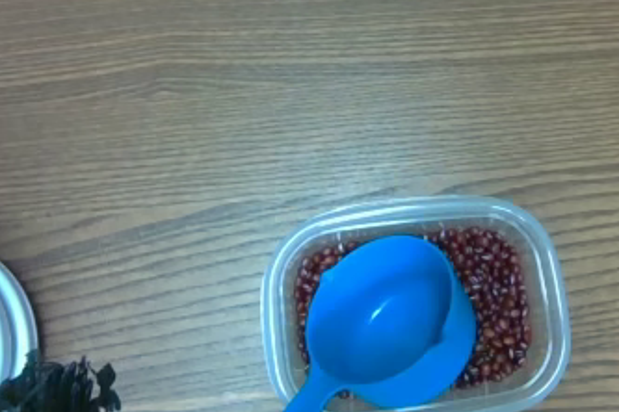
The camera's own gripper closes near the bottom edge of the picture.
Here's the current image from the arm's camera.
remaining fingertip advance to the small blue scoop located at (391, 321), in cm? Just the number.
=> 15.6
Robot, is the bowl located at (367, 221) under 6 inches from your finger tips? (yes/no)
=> No
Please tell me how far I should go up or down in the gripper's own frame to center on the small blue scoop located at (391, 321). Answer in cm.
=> down by 10.5
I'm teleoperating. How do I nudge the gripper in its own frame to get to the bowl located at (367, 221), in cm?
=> left by 1.3, down by 8.4 and forward by 21.6
